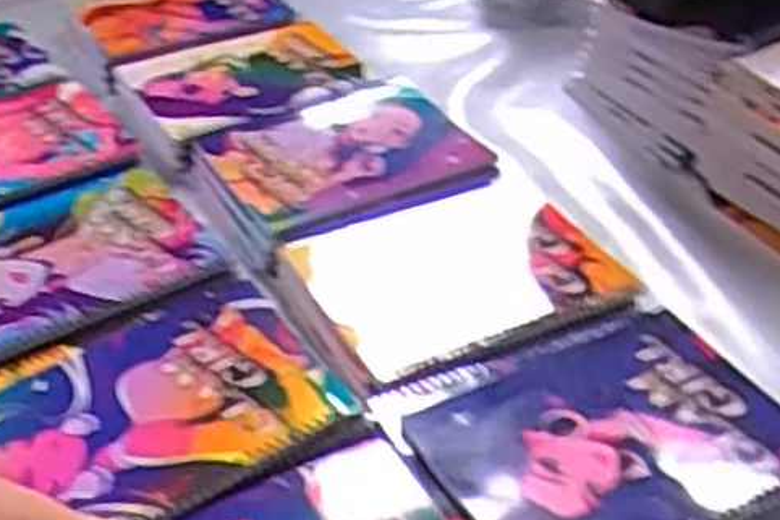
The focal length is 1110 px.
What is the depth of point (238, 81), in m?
0.967
